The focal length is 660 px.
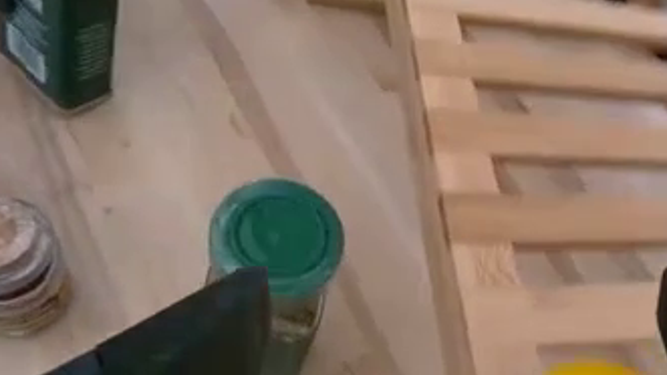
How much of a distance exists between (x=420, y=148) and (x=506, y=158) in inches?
0.96

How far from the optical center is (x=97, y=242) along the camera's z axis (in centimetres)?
32.5

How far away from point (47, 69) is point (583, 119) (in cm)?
26.3

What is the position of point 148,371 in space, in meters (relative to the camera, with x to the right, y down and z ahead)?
(-0.019, 0.019, 0.072)

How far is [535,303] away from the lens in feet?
0.51

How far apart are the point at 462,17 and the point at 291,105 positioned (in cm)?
19.6

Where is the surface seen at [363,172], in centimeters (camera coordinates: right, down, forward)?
(1.8, -0.9, 37.5)

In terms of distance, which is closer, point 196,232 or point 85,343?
point 85,343

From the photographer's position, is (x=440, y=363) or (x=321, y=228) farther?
(x=440, y=363)

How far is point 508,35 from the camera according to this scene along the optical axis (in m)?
0.21

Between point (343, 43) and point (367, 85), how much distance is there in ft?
0.12

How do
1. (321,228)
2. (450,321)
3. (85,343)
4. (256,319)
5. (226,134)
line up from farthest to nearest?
(226,134)
(85,343)
(321,228)
(450,321)
(256,319)

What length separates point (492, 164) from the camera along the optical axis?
17.5cm

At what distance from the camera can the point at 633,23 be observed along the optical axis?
22.1cm

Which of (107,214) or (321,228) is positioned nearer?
(321,228)

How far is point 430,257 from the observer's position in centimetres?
17.1

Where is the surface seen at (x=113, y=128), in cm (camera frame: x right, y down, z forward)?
(-11.5, -3.1, 36.2)

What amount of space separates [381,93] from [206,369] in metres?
0.34

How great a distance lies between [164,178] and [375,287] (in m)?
0.12

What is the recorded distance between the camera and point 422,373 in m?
0.32

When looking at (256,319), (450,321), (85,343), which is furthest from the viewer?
(85,343)

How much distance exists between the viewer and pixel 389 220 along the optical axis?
1.182 ft

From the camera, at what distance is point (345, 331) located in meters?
0.32
